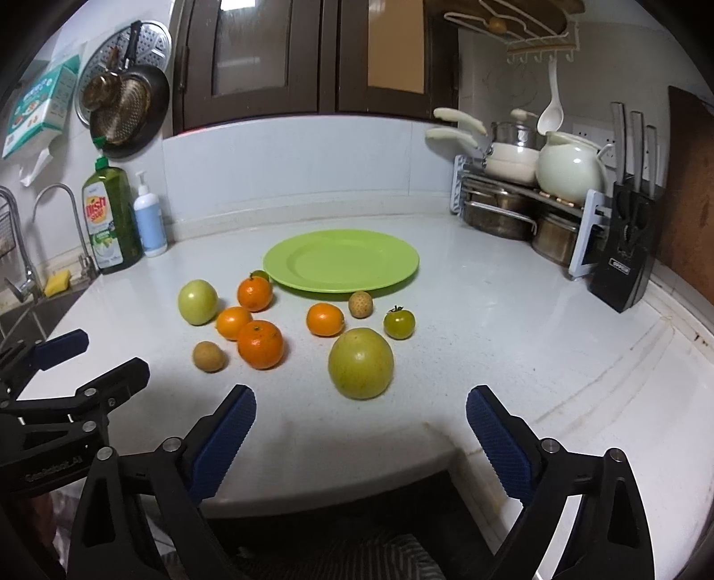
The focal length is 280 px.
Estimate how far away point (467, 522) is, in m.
0.154
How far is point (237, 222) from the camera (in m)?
0.549
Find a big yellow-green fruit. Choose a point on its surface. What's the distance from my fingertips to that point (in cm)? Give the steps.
Where the fingertips would meet: at (363, 382), depth ≈ 12.9 cm
Big yellow-green fruit: at (360, 369), depth ≈ 17.7 cm
Ahead = object depth − fingertip depth = 17.7 − 12.9 = 4.8 cm
Right of the fingertips ≈ -0.1 cm
Down from the fingertips ≈ 0.5 cm
Total distance = √(ahead² + right² + down²) = √(4.8² + (-0.1)² + 0.5²) = 4.8 cm
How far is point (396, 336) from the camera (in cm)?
25.1
